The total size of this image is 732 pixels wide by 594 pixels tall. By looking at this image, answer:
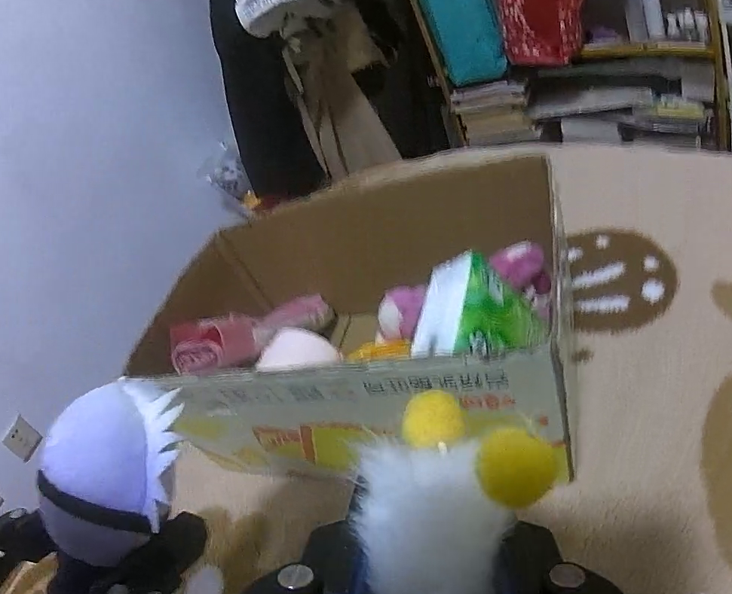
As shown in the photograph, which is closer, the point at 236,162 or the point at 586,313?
the point at 586,313

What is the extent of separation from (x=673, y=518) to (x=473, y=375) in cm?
12.9

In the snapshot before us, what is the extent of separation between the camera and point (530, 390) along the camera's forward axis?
0.16 meters

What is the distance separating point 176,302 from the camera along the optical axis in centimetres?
30.3

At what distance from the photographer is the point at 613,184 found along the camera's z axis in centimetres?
39.7

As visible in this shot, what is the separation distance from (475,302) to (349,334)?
194 mm

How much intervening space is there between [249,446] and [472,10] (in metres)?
1.01

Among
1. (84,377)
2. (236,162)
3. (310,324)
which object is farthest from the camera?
(236,162)

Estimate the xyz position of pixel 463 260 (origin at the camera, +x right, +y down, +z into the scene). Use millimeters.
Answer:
(40, -15, 191)

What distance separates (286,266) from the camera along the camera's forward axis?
35.1cm

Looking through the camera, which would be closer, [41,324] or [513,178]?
[513,178]

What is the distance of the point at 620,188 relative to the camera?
1.264ft

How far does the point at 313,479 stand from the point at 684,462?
218 millimetres

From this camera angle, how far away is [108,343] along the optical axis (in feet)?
3.65

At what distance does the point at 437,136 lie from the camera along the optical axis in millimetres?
1228

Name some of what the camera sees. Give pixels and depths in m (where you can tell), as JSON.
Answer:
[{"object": "white fluffy toy", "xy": [432, 533]}, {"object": "green pack", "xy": [477, 307], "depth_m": 0.173}]

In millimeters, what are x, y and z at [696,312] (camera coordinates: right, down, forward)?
(210, 2, 244)

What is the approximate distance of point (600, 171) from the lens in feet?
1.39
